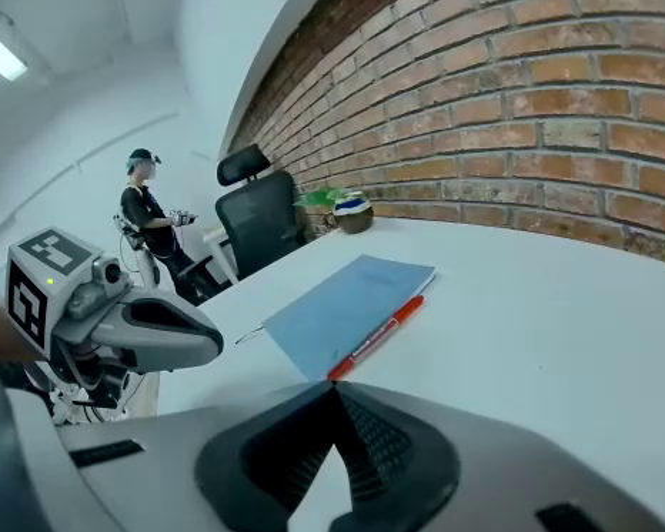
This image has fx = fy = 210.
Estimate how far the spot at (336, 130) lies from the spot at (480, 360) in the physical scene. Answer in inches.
Around 32.5 inches, point to point.
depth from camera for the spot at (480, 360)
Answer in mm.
Maybe 155 millimetres.
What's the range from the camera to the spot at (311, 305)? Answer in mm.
Close to 306 millimetres.
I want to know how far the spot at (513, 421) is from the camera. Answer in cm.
About 10.2 centimetres from the camera.
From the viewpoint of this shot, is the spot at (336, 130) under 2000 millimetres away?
yes
